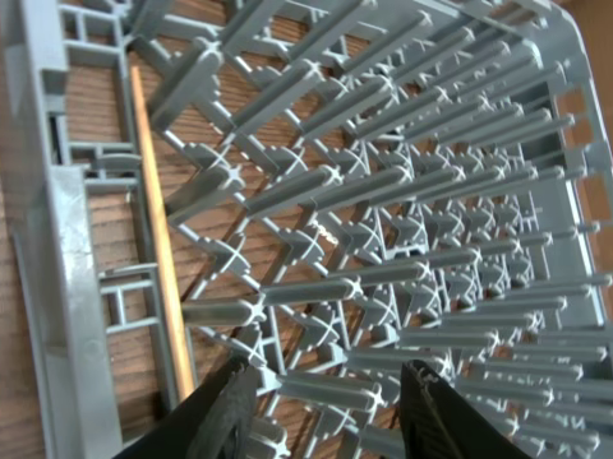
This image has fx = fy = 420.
> Quick one: depth of the spot at (356, 65), in cm? Say it as you would aloud.
thirty-two centimetres
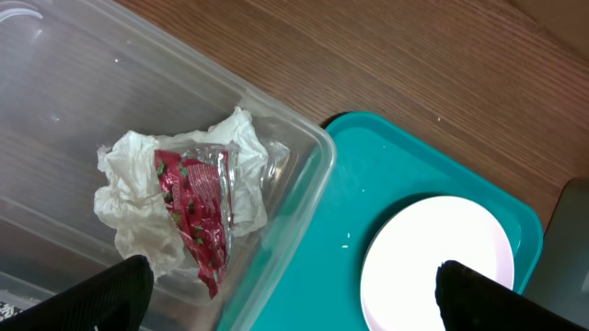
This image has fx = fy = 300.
> Quick one: depth of the spot at (496, 180), in cm? Say it as you would aloud.
thirty-six centimetres
